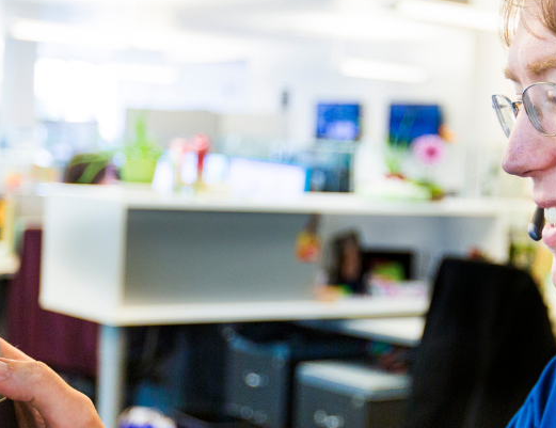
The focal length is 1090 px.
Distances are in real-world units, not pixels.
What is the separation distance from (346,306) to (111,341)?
930 mm

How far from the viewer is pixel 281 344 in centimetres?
413

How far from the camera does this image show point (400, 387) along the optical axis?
3.48m

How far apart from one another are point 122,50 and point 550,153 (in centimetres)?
1412

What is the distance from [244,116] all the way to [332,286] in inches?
170

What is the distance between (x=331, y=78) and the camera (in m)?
12.9

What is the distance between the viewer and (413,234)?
471cm

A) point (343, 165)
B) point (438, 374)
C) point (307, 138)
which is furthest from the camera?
point (307, 138)

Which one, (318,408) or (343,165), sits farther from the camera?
(343,165)

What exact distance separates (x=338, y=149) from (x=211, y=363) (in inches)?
43.9

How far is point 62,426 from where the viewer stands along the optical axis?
2.53 feet

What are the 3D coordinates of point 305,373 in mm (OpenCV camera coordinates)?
(95, 543, 3705)

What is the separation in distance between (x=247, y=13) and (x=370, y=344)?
23.0 feet

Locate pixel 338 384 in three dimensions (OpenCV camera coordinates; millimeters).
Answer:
(199, 559, 3539)

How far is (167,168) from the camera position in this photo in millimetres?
4178

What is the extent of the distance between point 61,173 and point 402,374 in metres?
4.21

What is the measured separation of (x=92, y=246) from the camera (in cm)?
376

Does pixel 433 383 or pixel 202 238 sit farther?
pixel 202 238

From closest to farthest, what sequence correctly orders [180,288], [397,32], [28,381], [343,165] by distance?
[28,381]
[180,288]
[343,165]
[397,32]

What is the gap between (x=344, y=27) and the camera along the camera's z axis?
1119cm

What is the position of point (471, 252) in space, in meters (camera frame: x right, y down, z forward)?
(0.79, 0.16, 4.39)

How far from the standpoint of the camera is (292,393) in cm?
399

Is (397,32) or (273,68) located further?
(273,68)
